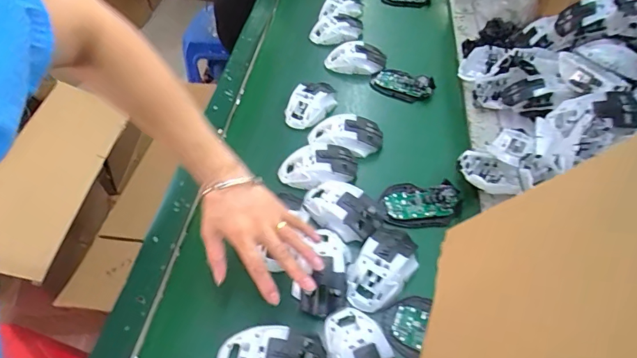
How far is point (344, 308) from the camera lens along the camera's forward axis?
49.0 cm

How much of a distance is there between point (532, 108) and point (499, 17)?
292 mm

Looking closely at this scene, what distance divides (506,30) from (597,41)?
177 mm

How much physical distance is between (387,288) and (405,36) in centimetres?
59.4

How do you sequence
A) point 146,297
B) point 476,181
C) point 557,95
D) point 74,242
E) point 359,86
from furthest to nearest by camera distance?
point 74,242 → point 359,86 → point 557,95 → point 476,181 → point 146,297

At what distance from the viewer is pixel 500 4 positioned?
32.26 inches

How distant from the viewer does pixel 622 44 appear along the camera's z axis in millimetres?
647

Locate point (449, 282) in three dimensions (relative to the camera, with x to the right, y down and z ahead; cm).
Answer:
(13.7, 10.8, 43.5)

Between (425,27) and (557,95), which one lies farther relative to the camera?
(425,27)

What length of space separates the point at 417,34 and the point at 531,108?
32.5 centimetres

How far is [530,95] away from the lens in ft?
2.109

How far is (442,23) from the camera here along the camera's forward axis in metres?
0.878

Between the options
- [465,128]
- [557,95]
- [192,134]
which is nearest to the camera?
[192,134]

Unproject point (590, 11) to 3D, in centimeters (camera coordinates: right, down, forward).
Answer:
(41.4, -25.5, 63.7)

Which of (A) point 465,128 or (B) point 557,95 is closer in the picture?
(B) point 557,95

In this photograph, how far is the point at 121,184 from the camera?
1439 mm

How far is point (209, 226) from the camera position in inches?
18.20

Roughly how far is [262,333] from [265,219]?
0.123 metres

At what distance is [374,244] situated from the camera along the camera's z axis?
20.25 inches

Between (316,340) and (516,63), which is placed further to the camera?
(516,63)

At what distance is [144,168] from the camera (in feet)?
4.691

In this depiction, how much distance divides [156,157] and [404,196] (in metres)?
1.085

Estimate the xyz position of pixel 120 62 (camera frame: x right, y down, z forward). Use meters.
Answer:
(-0.182, -0.107, 0.385)
